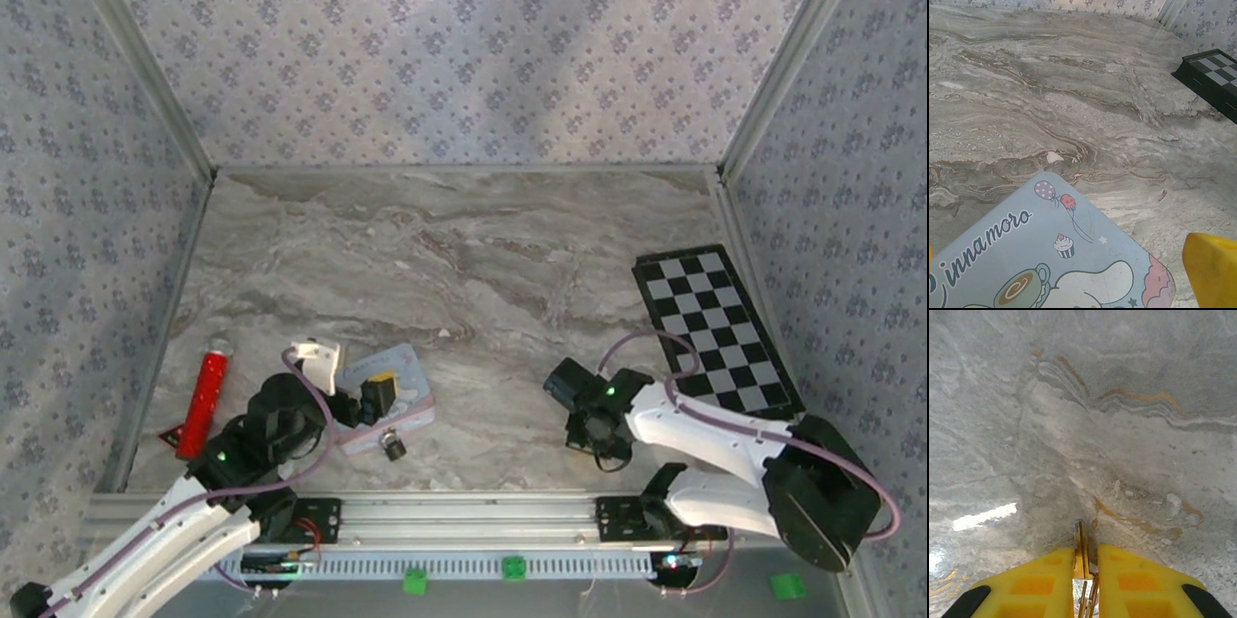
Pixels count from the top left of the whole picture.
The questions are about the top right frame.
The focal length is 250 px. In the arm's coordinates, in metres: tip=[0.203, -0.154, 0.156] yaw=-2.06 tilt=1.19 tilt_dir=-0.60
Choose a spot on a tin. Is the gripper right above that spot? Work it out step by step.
Tin: pixel (1055, 257)
Going straight down, the gripper lands at: (1023, 293)
Gap right in the image ~ 0.020 m
Gap up in the image ~ 0.023 m
Image right, in the arm's axes = (cos(yaw), sin(yaw)) = (cos(-2.06), sin(-2.06)) = (-0.470, -0.883)
Image up, in the arm's axes = (-sin(yaw), cos(yaw)) = (0.883, -0.470)
Move = gap right * image right + gap up * image up = 0.020 * (-0.470, -0.883) + 0.023 * (0.883, -0.470) = (0.011, -0.028) m
Target = tip + move = (0.203, -0.154) + (0.011, -0.028) = (0.214, -0.182) m
Length of the move = sqrt(0.011**2 + (-0.028)**2) = 0.030 m
Lined up (within 0.02 m)? 0.030 >= 0.02, so no
